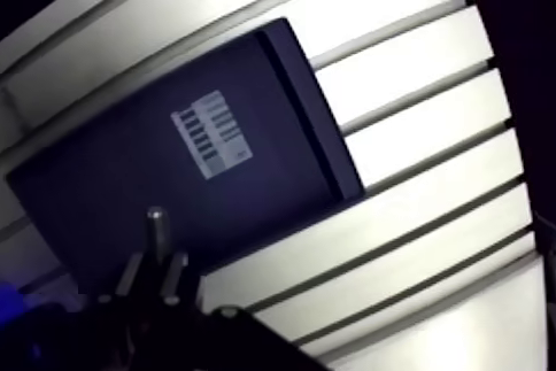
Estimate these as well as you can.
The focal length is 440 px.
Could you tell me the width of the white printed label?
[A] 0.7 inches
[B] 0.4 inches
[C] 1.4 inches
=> C
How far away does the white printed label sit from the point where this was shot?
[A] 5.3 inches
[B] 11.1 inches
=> B
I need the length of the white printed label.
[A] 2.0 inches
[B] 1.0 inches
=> A
